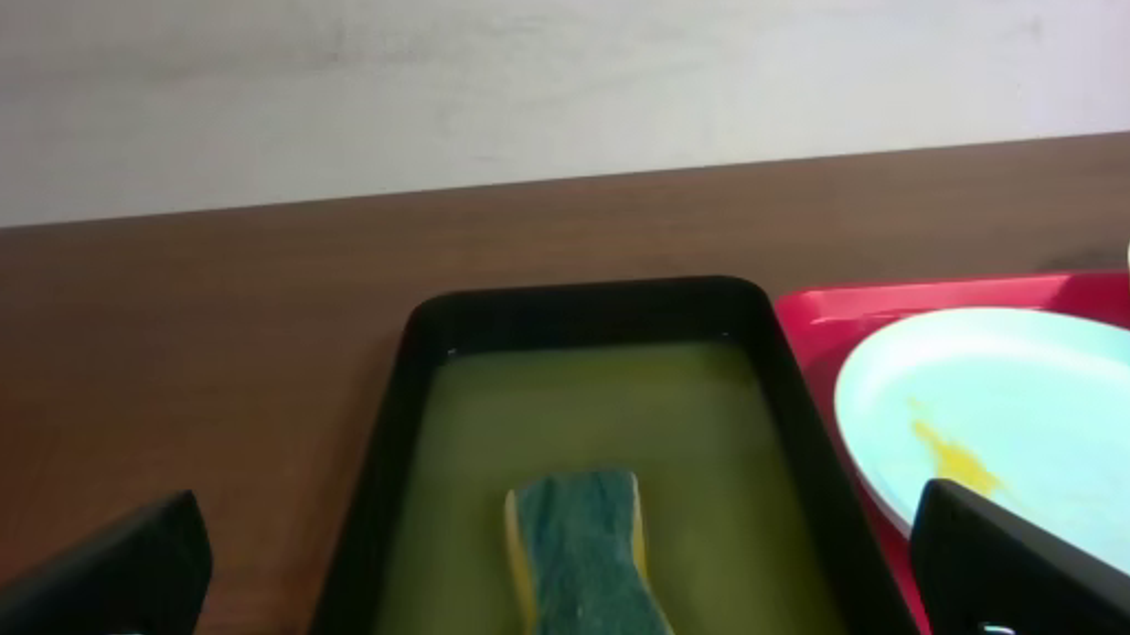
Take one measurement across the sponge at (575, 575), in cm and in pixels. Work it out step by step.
Real size ~ 4.7 cm
Opposite edges: (515, 584), (644, 566)
Size in the image = sqrt((644 - 515)**2 + (584 - 566)**2) = 130 px
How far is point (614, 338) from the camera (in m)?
0.40
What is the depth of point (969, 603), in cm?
8.3
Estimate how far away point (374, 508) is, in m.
0.28
